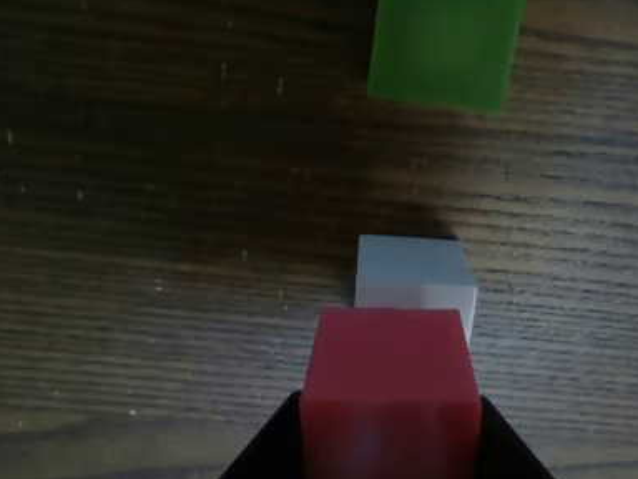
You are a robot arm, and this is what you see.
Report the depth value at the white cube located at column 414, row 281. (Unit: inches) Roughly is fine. ~4 in
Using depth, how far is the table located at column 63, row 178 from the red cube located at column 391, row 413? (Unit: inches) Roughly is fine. ~4 in
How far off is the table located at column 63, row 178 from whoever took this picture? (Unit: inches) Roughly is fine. ~5 in
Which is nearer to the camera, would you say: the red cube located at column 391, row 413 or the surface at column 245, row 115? The red cube located at column 391, row 413
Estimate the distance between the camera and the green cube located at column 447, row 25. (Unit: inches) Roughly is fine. ~4 in
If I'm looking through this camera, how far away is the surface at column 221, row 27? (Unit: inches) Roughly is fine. ~5 in
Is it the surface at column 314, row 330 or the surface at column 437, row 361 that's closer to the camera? The surface at column 437, row 361
